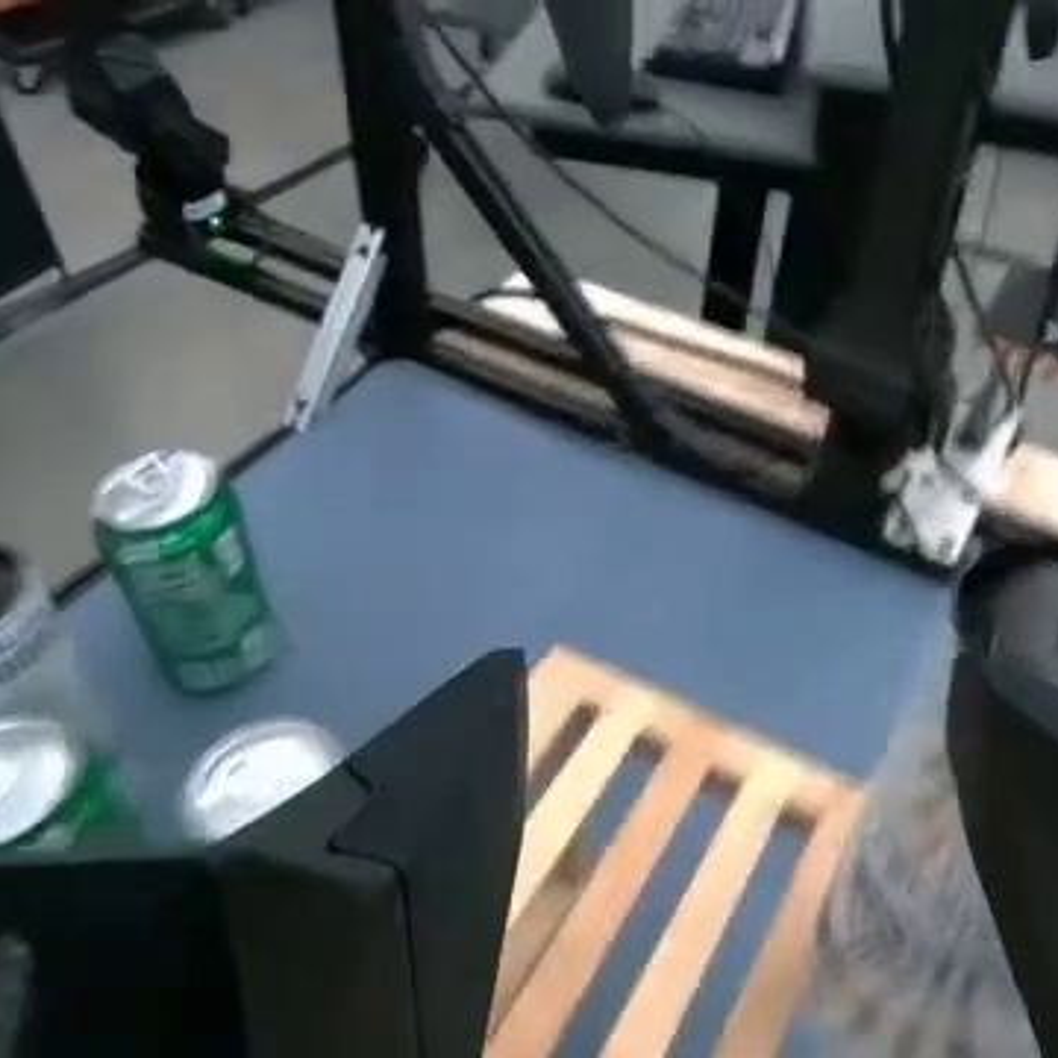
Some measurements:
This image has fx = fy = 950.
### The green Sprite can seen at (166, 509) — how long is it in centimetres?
Roughly 12.8 cm

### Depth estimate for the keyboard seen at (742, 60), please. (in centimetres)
Roughly 99.9 cm

